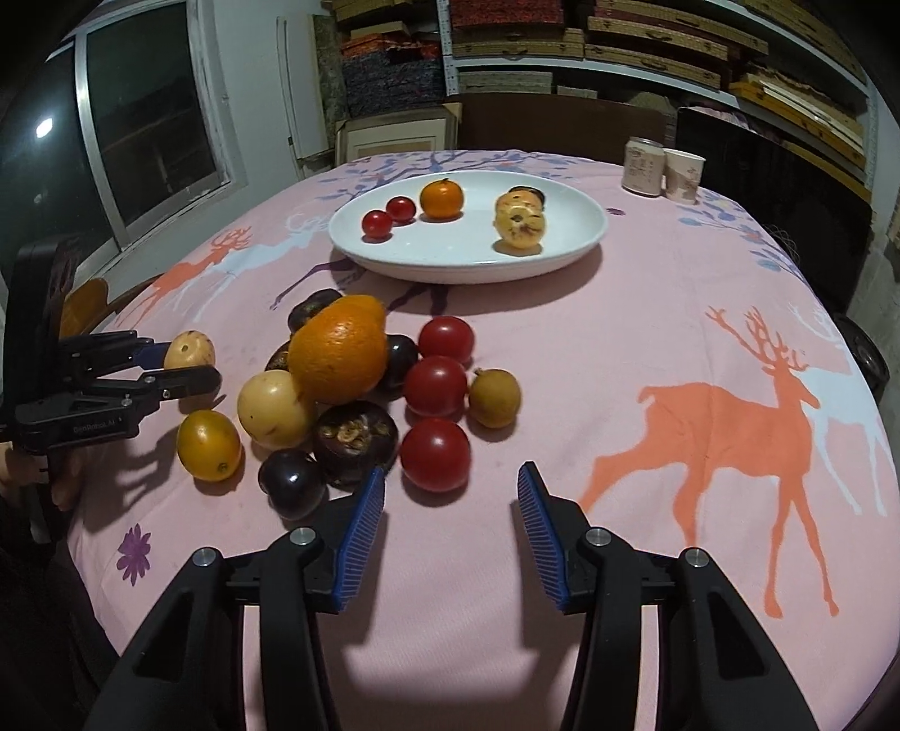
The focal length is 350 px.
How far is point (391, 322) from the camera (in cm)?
23.1
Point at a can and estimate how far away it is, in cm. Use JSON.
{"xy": [645, 156], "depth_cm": 37.1}
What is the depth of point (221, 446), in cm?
14.0
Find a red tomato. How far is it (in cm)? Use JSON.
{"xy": [436, 452], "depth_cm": 13.3}
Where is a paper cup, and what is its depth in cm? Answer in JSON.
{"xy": [682, 166], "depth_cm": 35.9}
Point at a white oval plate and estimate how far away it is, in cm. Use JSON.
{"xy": [436, 252], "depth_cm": 28.0}
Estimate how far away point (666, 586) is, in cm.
6.0
